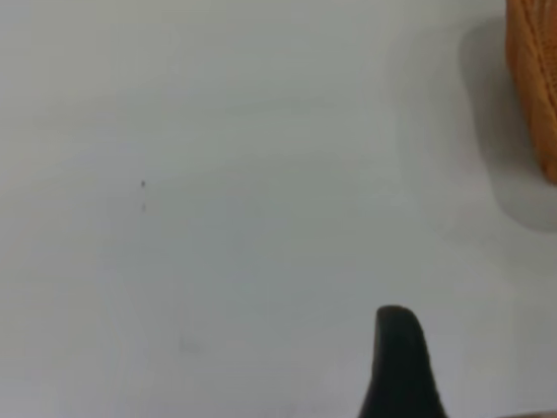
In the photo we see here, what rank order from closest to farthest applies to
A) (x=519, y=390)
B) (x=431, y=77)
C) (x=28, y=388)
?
(x=519, y=390)
(x=28, y=388)
(x=431, y=77)

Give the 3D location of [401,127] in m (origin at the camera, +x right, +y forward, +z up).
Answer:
(0.100, 0.502, 0.067)

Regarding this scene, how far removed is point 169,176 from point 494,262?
253mm

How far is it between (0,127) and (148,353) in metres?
0.221

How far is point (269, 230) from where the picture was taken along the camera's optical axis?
1.528 ft

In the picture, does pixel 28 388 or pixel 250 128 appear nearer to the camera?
pixel 28 388

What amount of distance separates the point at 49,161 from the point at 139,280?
0.406ft

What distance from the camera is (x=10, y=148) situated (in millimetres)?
495

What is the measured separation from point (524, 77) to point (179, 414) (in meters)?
0.343

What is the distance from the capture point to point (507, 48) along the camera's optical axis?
48.8cm

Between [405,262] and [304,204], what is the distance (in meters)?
0.087

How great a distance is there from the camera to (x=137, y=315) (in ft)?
1.446

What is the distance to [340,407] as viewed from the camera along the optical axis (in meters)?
0.413

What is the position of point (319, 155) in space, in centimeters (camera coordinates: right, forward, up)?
(3.2, 49.2, 4.2)

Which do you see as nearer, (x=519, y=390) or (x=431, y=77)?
(x=519, y=390)

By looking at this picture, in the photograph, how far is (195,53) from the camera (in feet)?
1.746

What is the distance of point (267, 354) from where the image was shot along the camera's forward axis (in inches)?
16.85

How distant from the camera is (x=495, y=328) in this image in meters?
0.435

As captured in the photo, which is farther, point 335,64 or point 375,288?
point 335,64

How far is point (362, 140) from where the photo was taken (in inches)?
19.57

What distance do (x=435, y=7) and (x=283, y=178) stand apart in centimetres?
21.7

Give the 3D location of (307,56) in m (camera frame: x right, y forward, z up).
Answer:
(0.025, 0.531, 0.131)

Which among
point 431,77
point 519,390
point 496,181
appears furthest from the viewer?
point 431,77
